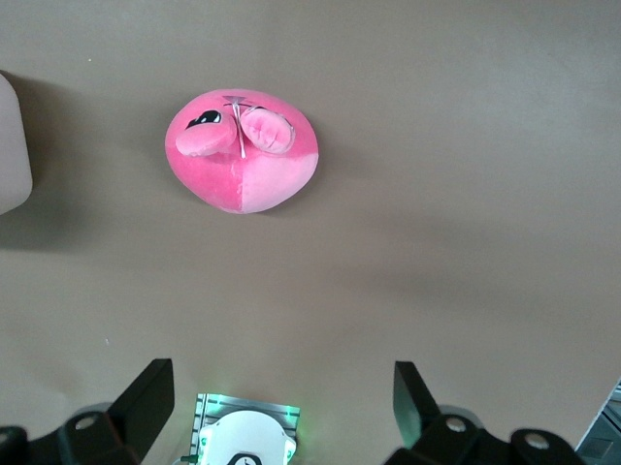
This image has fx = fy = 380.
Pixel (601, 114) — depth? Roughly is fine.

Approximately 54 cm.

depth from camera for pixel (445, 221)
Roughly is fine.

Approximately 59 cm.

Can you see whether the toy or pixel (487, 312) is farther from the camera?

Pixel (487, 312).

